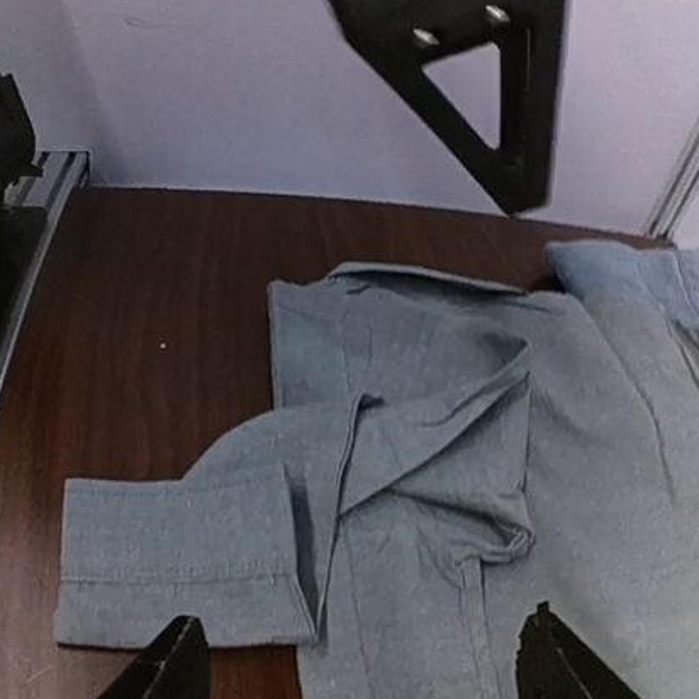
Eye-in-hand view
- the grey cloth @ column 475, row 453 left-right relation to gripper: right
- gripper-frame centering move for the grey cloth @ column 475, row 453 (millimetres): right by 67, down by 99
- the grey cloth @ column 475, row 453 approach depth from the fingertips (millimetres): 204
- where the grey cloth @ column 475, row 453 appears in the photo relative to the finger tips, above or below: above
